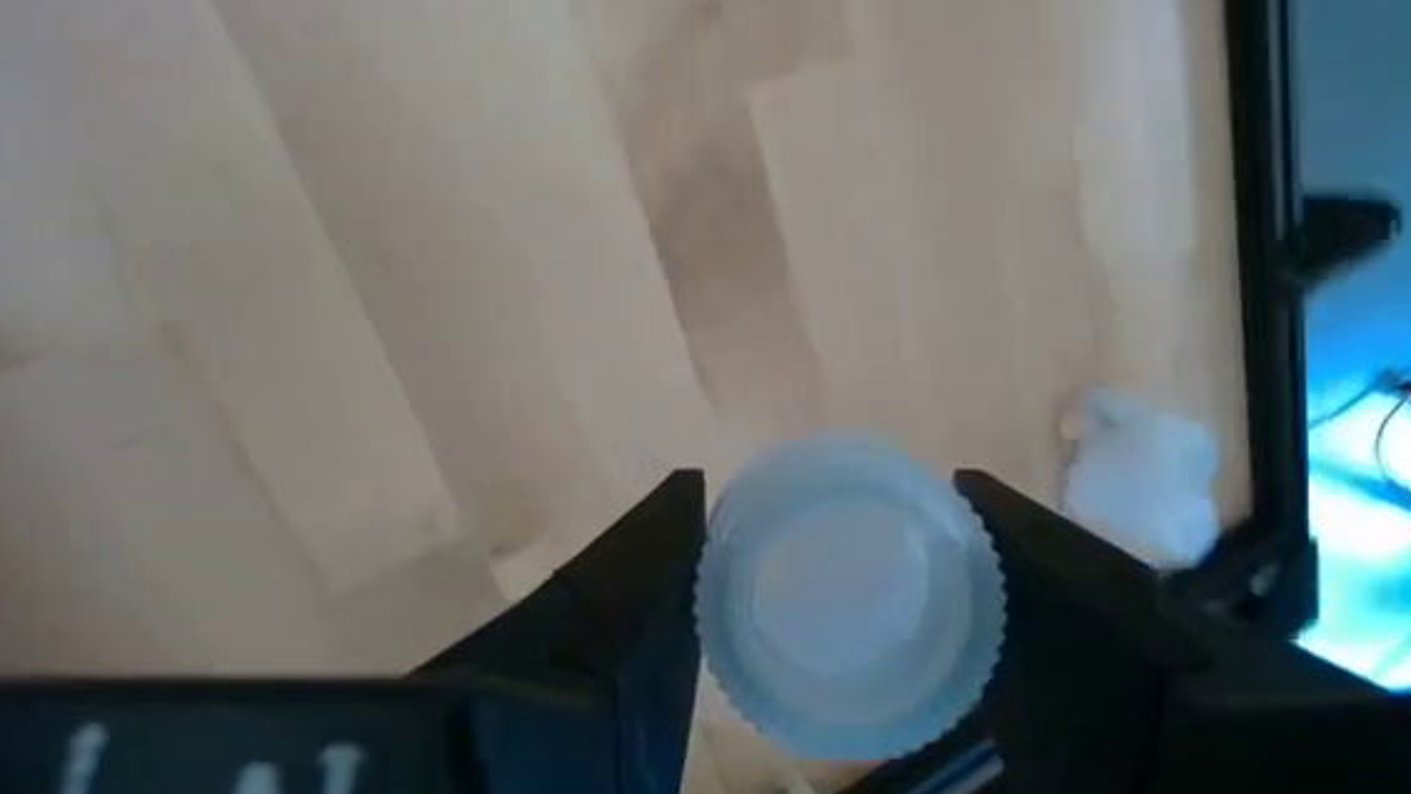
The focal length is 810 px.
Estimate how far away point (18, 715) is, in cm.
3.4
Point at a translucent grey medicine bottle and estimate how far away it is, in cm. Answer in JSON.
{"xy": [837, 593], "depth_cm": 8.1}
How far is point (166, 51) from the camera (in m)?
0.213
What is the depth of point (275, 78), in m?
0.225
